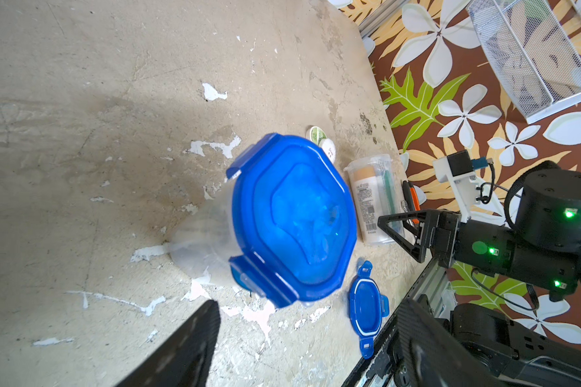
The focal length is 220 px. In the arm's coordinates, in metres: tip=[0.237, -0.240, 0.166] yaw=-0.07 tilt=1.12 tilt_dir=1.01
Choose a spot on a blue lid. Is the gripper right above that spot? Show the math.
Blue lid: pixel (293, 206)
Going straight down, the gripper lands at: (300, 312)
Gap right in the image ~ -0.008 m
Gap up in the image ~ 0.045 m
Image right, in the arm's axes = (cos(yaw), sin(yaw)) = (cos(-0.07), sin(-0.07)) = (0.998, -0.070)
Image up, in the arm's axes = (-sin(yaw), cos(yaw)) = (0.070, 0.998)
Move = gap right * image right + gap up * image up = -0.008 * (0.998, -0.070) + 0.045 * (0.070, 0.998) = (-0.005, 0.045) m
Target = tip + move = (0.237, -0.240) + (-0.005, 0.045) = (0.232, -0.195) m
Distance to move = sqrt((-0.005)**2 + 0.045**2) = 0.045 m
Lined up (within 0.02 m)? 0.045 >= 0.02, so no
